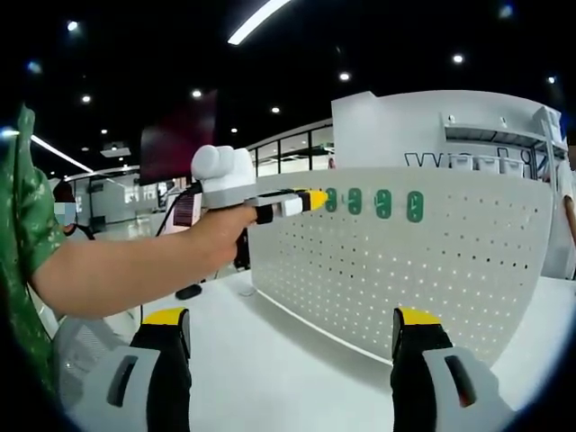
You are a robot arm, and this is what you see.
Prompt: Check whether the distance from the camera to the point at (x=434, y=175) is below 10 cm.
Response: no

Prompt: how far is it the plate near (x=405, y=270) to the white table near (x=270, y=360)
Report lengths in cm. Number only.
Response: 31.5

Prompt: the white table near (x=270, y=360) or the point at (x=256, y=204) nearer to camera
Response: point at (x=256, y=204)

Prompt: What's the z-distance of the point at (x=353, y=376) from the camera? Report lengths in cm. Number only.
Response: 26.0

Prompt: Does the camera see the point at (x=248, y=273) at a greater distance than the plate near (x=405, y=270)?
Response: yes

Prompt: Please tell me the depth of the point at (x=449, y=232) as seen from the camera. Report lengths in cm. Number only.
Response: 19.4

